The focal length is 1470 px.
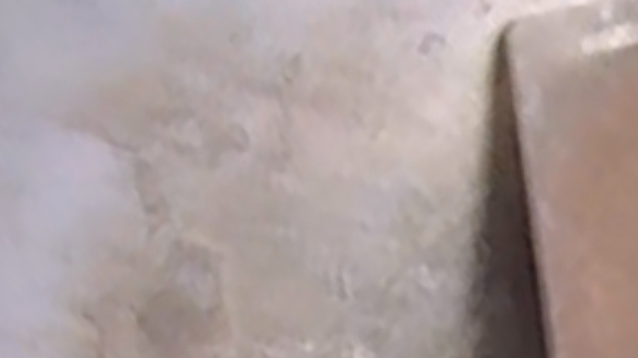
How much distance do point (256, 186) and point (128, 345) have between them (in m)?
0.152

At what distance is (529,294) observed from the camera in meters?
1.260

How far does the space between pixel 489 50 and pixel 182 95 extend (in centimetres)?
27.2

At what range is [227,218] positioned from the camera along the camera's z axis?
1.105 metres

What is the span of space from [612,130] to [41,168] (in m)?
0.508

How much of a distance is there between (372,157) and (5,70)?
0.327m

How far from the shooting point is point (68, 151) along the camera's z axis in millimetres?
1017

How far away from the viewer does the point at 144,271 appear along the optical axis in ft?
3.537

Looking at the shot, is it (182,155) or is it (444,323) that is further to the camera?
(444,323)

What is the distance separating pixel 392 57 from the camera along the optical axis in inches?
45.14

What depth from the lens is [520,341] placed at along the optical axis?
126.9cm

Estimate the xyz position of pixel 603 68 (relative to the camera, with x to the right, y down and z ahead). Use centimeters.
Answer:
(23.8, -9.3, 124.5)

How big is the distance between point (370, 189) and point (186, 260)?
0.168 meters

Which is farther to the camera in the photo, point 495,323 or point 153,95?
point 495,323

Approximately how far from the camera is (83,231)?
1042 millimetres

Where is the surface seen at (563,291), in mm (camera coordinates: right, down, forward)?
(204, 94, 1242)

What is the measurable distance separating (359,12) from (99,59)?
217 millimetres

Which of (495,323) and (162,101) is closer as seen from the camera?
(162,101)

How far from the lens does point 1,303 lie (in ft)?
3.387

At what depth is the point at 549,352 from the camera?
48.41 inches

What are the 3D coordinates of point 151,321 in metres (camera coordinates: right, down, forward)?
(-0.125, 0.106, 1.097)
